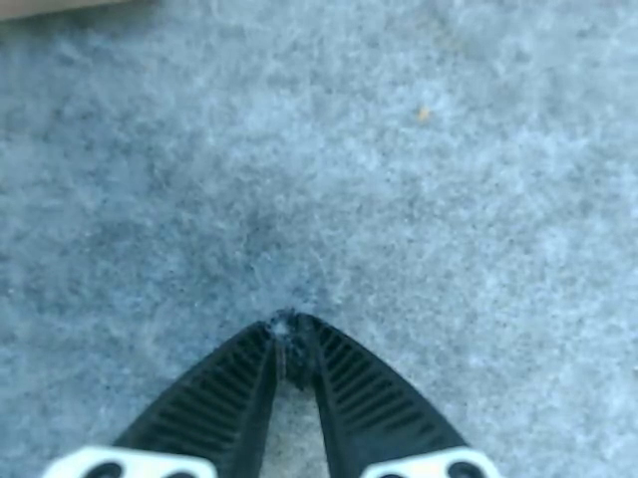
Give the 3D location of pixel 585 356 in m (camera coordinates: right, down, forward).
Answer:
(0.067, 0.030, 0.118)

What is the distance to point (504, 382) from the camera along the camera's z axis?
0.391 feet

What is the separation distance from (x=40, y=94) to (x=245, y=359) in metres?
0.084

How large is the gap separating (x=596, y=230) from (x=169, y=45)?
0.116 meters

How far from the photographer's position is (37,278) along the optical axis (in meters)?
0.119

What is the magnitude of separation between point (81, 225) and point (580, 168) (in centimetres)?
12.9

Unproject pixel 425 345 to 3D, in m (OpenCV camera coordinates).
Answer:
(0.025, 0.028, 0.119)

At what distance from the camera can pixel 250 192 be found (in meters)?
0.115

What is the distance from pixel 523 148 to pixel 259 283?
2.98 inches

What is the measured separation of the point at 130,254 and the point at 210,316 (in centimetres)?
2.7

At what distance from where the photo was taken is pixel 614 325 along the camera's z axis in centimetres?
11.7

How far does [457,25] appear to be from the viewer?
0.365 ft

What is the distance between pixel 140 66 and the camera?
4.36 inches

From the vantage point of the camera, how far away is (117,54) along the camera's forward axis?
11.2cm

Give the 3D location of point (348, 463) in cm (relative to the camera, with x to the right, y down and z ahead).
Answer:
(0.3, 3.9, 7.8)

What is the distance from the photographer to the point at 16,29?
109 millimetres

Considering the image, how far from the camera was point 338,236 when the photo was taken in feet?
0.380

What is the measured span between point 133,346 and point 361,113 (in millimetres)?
86
